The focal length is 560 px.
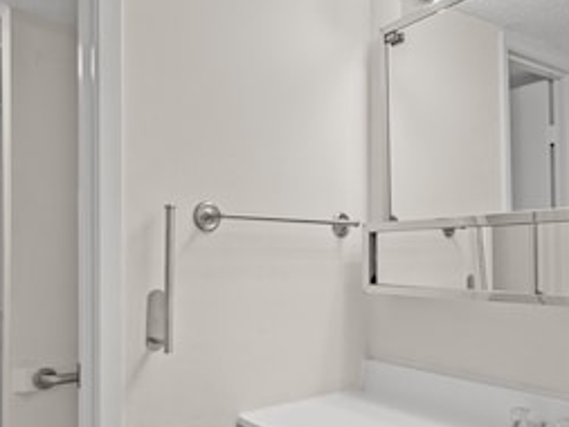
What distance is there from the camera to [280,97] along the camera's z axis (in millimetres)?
1612

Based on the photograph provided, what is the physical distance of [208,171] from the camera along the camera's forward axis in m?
1.47

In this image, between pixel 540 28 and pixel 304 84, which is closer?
pixel 540 28

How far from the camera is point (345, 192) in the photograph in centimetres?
174

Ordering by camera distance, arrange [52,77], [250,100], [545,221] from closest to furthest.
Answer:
[545,221], [250,100], [52,77]

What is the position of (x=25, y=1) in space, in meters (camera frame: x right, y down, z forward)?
(-0.94, -0.77, 2.22)

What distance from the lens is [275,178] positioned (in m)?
1.59

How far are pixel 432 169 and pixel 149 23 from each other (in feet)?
2.75

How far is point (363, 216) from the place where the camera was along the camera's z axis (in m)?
1.78

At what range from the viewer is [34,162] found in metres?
2.26

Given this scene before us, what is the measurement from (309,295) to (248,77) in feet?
2.10

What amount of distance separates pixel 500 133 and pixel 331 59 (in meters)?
0.59

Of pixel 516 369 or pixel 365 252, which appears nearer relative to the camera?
pixel 516 369

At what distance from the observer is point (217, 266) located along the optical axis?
4.80 feet

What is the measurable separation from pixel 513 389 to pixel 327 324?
0.57 metres

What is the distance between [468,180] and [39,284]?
167cm

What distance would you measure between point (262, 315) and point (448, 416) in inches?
23.0

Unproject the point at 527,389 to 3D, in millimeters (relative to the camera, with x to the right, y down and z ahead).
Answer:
(612, 445, 1311)

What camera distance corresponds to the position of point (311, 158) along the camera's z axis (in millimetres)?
1668

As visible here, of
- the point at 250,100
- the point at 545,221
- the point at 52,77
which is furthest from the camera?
the point at 52,77

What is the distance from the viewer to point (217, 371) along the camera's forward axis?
1.44 metres

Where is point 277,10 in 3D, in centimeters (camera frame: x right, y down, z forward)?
(-1, -57, 164)

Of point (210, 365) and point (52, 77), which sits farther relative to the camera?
point (52, 77)
